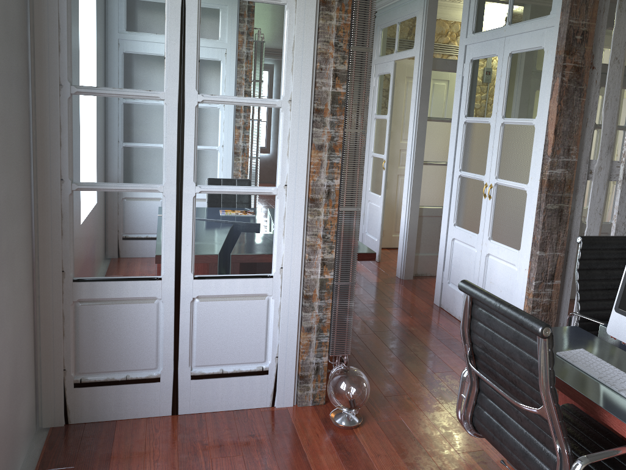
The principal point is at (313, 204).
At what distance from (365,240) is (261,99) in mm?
3995

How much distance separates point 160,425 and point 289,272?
0.98 meters

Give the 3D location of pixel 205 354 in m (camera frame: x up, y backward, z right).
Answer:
(-0.76, -2.76, -0.55)

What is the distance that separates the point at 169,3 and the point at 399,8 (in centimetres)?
364

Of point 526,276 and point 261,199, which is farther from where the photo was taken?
point 526,276

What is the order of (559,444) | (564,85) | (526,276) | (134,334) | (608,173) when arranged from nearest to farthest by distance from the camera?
1. (559,444)
2. (134,334)
3. (564,85)
4. (608,173)
5. (526,276)

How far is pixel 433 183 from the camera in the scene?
545cm

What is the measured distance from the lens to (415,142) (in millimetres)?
5206

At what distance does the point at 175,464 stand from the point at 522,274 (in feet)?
7.98

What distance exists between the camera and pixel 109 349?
104 inches

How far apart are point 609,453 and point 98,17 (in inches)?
97.7

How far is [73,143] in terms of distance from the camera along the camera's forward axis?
8.00 feet

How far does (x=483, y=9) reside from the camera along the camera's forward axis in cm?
412

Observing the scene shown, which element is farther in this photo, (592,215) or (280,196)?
(592,215)

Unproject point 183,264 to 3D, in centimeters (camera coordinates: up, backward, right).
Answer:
(-29, -264, -63)

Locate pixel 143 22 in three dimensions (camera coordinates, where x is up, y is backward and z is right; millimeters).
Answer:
(815, -2430, -762)

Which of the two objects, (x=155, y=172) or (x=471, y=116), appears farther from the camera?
(x=471, y=116)

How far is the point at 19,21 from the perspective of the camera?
85.6 inches

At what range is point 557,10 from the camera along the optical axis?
330 centimetres

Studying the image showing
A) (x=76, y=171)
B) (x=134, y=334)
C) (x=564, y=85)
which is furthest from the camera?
(x=564, y=85)

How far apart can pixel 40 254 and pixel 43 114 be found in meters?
0.63

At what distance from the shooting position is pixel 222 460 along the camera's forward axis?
2.43m

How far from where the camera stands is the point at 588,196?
6.02 m
